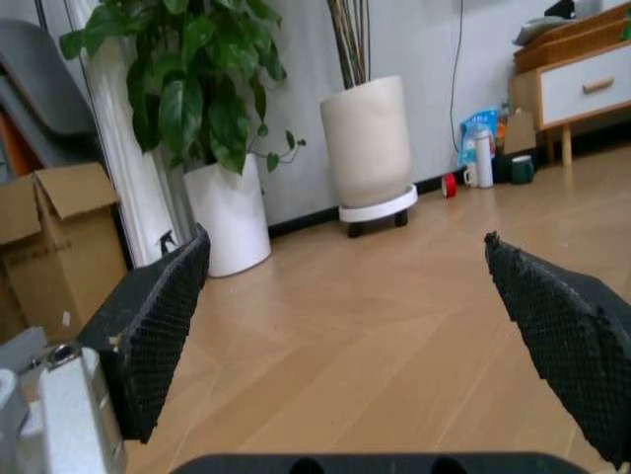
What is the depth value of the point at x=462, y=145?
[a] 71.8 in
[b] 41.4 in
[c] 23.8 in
[a] 71.8 in

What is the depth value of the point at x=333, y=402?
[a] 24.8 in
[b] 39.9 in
[a] 24.8 in

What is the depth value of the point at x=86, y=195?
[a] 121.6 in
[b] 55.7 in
[b] 55.7 in

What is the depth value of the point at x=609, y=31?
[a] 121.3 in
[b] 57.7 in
[b] 57.7 in

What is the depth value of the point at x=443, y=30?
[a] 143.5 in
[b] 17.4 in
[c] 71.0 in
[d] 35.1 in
[c] 71.0 in

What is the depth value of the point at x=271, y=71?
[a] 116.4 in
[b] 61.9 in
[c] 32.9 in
[b] 61.9 in

